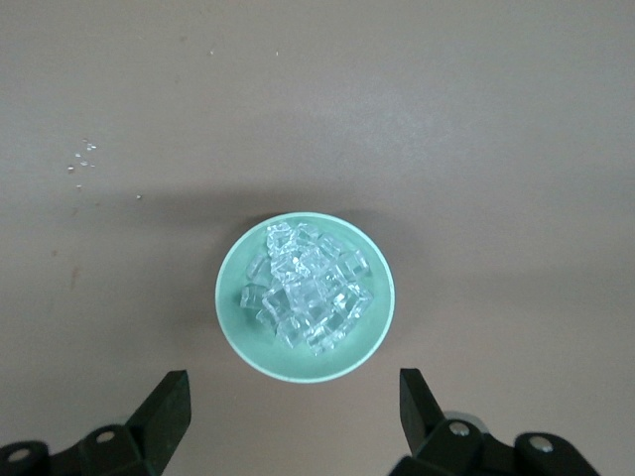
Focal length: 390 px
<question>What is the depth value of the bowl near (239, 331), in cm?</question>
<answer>30.6</answer>
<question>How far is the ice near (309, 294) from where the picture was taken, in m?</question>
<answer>0.314</answer>
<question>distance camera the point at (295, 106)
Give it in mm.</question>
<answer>311</answer>
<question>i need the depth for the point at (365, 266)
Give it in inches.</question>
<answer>11.9</answer>
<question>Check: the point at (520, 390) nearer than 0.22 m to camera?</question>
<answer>no</answer>
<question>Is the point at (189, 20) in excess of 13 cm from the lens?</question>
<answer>yes</answer>
